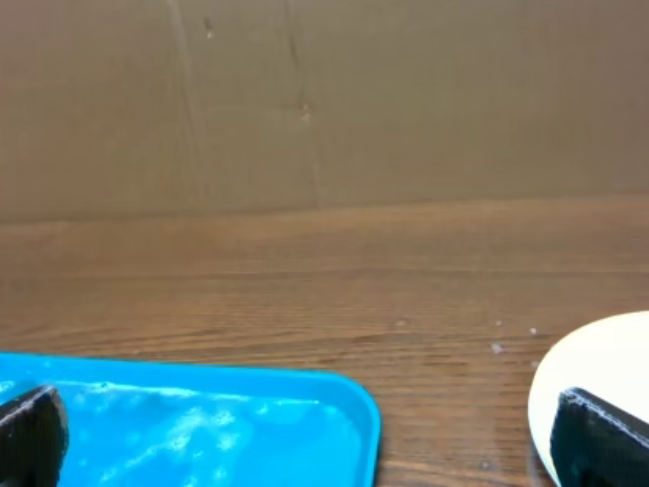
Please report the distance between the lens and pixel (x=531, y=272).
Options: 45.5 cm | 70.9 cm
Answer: 45.5 cm
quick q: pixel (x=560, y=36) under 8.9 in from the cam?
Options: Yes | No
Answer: No
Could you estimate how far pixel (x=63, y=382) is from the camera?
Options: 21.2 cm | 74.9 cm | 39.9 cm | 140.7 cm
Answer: 39.9 cm
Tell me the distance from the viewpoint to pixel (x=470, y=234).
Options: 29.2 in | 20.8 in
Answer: 20.8 in
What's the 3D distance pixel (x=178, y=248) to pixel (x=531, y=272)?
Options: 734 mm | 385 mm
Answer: 385 mm
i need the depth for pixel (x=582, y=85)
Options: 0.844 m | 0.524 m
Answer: 0.524 m
